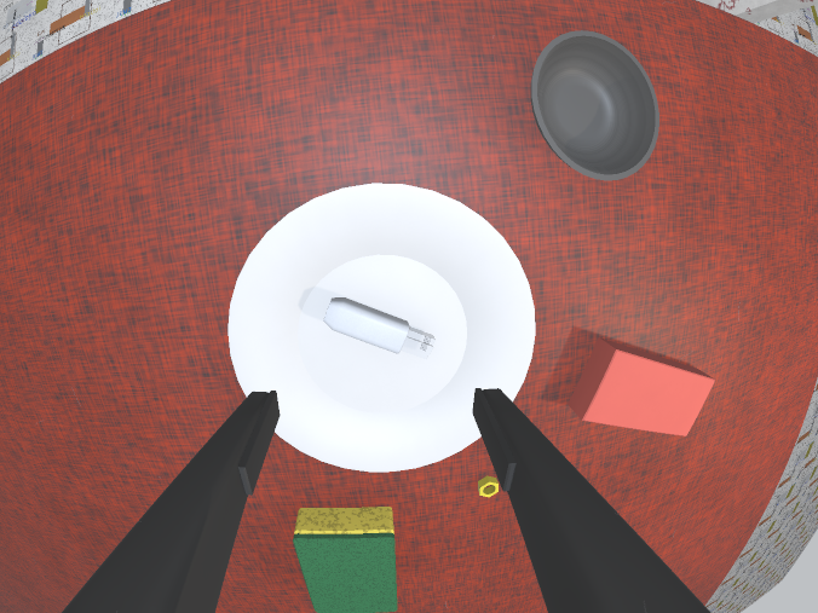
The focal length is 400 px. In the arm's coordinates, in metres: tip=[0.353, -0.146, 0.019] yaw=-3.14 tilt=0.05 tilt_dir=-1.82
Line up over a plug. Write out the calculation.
Plug: at (376, 328)
Going straight down, the gripper lands at: (372, 312)
Offset right in the picture ≈ 0.002 m
Offset up in the picture ≈ -0.007 m
Picture right, in the arm's axes = (cos(yaw), sin(yaw)) = (cos(-3.14), sin(-3.14)) = (-1.000, -0.002)
Picture up, in the arm's axes = (-sin(yaw), cos(yaw)) = (0.002, -1.000)
Move = offset right * picture right + offset up * picture up = 0.002 * (-1.000, -0.002) + (-0.007) * (0.002, -1.000) = (-0.002, 0.007) m
Target = tip + move = (0.353, -0.146) + (-0.002, 0.007) = (0.351, -0.139) m
Distance to move = sqrt((-0.002)^2 + 0.007^2) = 0.007 m
Lined up before moving (within 0.02 m)? 0.007 < 0.02, so yes
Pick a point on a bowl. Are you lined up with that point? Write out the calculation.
Bowl: at (594, 105)
Going straight down, the gripper lands at: (372, 312)
Offset right in the picture ≈ 0.121 m
Offset up in the picture ≈ 0.112 m
Picture right, in the arm's axes = (cos(yaw), sin(yaw)) = (cos(-3.14), sin(-3.14)) = (-1.000, -0.002)
Picture up, in the arm's axes = (-sin(yaw), cos(yaw)) = (0.002, -1.000)
Move = offset right * picture right + offset up * picture up = 0.121 * (-1.000, -0.002) + 0.112 * (0.002, -1.000) = (-0.121, -0.112) m
Target = tip + move = (0.353, -0.146) + (-0.121, -0.112) = (0.232, -0.258) m
Distance to move = sqrt((-0.121)^2 + (-0.112)^2) = 0.165 m
Lined up (within 0.02 m)? 0.165 >= 0.02, so no
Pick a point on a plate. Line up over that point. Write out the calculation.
Plate: at (397, 276)
Going straight down, the gripper lands at: (372, 312)
Offset right in the picture ≈ 0.013 m
Offset up in the picture ≈ 0.016 m
Picture right, in the arm's axes = (cos(yaw), sin(yaw)) = (cos(-3.14), sin(-3.14)) = (-1.000, -0.002)
Picture up, in the arm's axes = (-sin(yaw), cos(yaw)) = (0.002, -1.000)
Move = offset right * picture right + offset up * picture up = 0.013 * (-1.000, -0.002) + 0.016 * (0.002, -1.000) = (-0.013, -0.016) m
Target = tip + move = (0.353, -0.146) + (-0.013, -0.016) = (0.340, -0.162) m
Distance to move = sqrt((-0.013)^2 + (-0.016)^2) = 0.021 m
Lined up before moving (within 0.02 m)? 0.021 >= 0.02, so no
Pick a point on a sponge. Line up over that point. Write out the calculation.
Sponge: at (347, 559)
Going straight down, the gripper lands at: (372, 312)
Offset right in the picture ≈ -0.018 m
Offset up in the picture ≈ -0.163 m
Picture right, in the arm's axes = (cos(yaw), sin(yaw)) = (cos(-3.14), sin(-3.14)) = (-1.000, -0.002)
Picture up, in the arm's axes = (-sin(yaw), cos(yaw)) = (0.002, -1.000)
Move = offset right * picture right + offset up * picture up = -0.018 * (-1.000, -0.002) + (-0.163) * (0.002, -1.000) = (0.018, 0.163) m
Target = tip + move = (0.353, -0.146) + (0.018, 0.163) = (0.371, 0.017) m
Distance to move = sqrt(0.018^2 + 0.163^2) = 0.164 m
Lined up before moving (within 0.02 m)? 0.164 >= 0.02, so no
